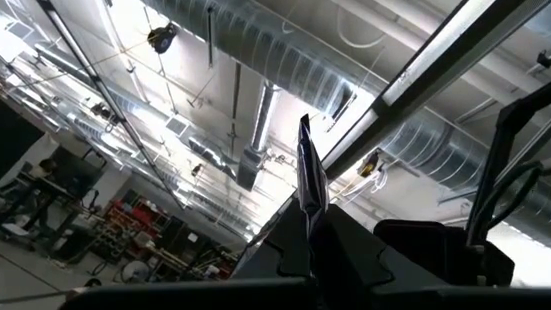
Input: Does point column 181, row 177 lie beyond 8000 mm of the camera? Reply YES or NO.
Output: NO
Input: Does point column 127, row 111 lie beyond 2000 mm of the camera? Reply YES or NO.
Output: YES
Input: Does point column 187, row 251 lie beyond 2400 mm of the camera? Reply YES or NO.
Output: YES
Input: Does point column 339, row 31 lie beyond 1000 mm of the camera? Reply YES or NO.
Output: YES
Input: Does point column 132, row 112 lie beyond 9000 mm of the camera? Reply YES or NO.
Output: NO
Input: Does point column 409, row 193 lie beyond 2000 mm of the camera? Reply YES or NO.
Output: YES
